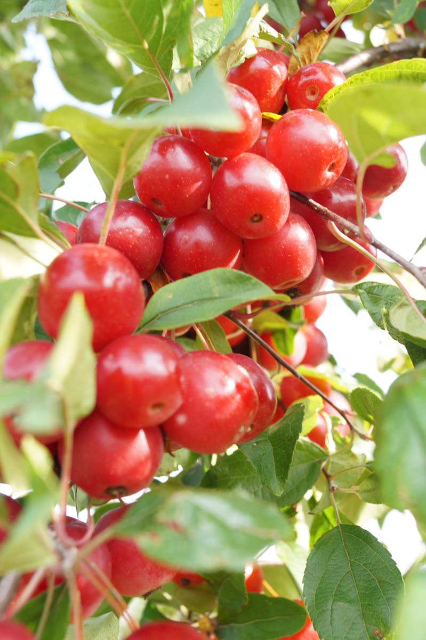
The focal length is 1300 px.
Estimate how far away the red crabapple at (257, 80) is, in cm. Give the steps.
Edge pixels: (261, 48), (261, 112)
Physical size ≈ 2.0 cm
Size in pixels = 112 - 48 = 64 px
Distance from the camera = focal length × physical size / size in pixels = 1300 × 2.0 / 64 = 40.6 cm
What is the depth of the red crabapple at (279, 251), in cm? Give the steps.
Edge pixels: (245, 271), (312, 231)
Physical size ≈ 2.4 cm
Size in pixels = √((312 - 245)² + (271 - 231)²) = 78 px
Distance from the camera = focal length × physical size / size in pixels = 1300 × 2.4 / 78 = 40.0 cm
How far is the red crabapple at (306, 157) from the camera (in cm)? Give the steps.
Edge pixels: (306, 109), (306, 195)
Physical size ≈ 2.6 cm
Size in pixels = 195 - 109 = 86 px
Distance from the camera = focal length × physical size / size in pixels = 1300 × 2.6 / 86 = 39.3 cm
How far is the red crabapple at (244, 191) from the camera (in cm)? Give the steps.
Edge pixels: (249, 152), (249, 239)
Physical size ≈ 2.5 cm
Size in pixels = 239 - 152 = 87 px
Distance from the camera = focal length × physical size / size in pixels = 1300 × 2.5 / 87 = 37.4 cm
